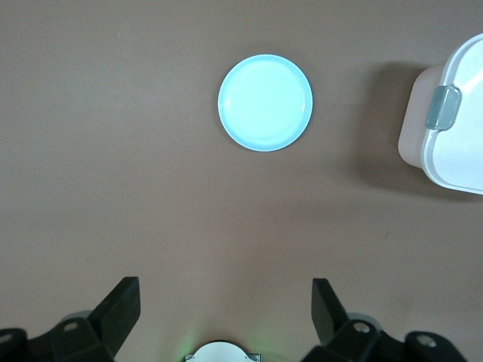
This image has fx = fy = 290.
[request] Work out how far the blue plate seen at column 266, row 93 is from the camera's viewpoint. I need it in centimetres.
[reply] The depth is 59 cm.
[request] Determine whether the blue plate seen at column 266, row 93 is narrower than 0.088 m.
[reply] no
